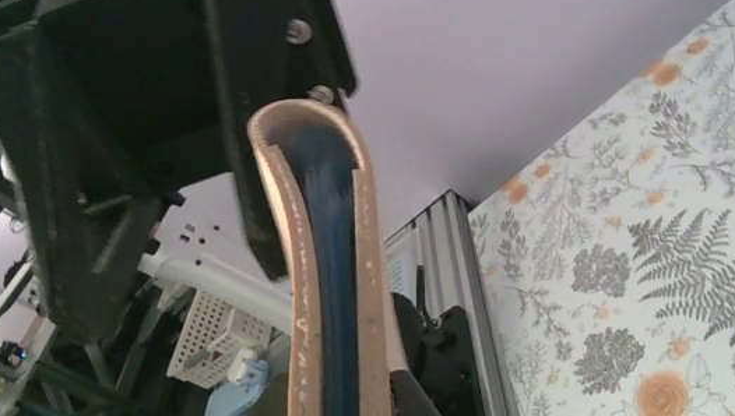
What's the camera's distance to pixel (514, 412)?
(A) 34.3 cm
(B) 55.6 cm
B
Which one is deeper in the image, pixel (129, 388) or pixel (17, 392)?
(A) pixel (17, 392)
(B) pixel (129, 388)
B
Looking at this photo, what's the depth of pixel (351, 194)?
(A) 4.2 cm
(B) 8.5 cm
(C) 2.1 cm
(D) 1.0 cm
B
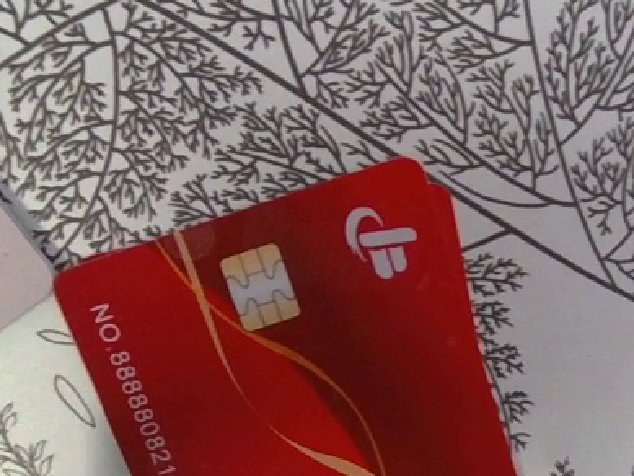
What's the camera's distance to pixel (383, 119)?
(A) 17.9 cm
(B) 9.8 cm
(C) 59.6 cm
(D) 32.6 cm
B
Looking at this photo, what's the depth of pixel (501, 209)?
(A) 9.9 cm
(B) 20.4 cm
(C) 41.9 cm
A
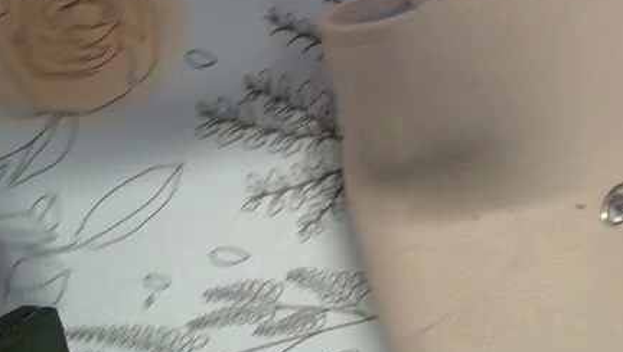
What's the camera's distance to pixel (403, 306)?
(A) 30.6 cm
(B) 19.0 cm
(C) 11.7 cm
C
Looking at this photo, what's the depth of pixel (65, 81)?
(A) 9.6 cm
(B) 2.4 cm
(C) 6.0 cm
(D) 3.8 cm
A
